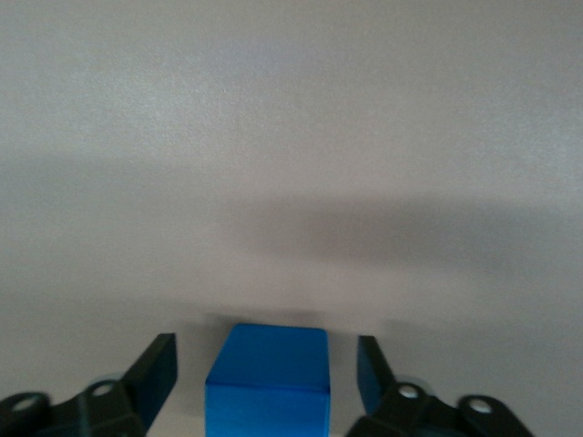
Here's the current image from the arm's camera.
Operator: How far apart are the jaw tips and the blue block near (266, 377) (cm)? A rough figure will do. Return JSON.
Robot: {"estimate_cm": 2}
